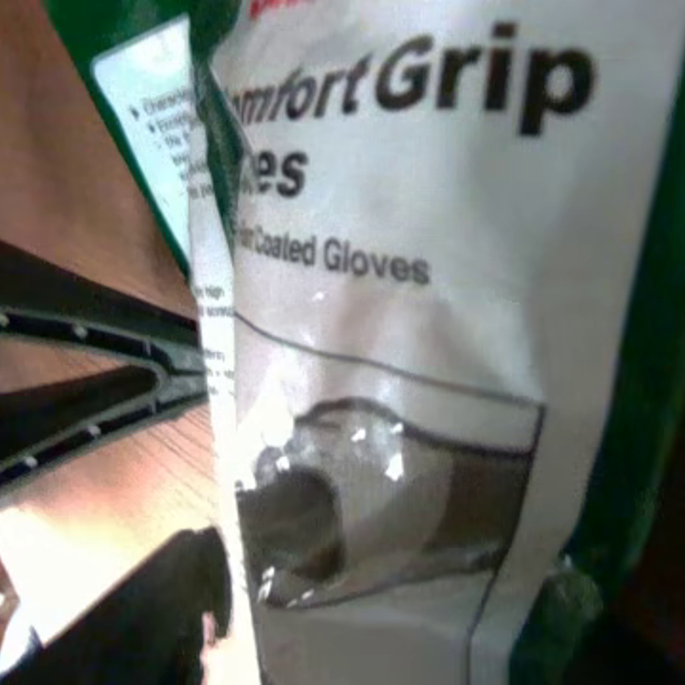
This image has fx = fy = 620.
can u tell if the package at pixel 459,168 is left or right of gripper Right, I think.
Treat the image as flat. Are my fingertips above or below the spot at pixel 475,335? The fingertips appear below the spot at pixel 475,335 in the image.
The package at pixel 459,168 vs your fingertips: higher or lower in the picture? The package at pixel 459,168 is higher in the picture.
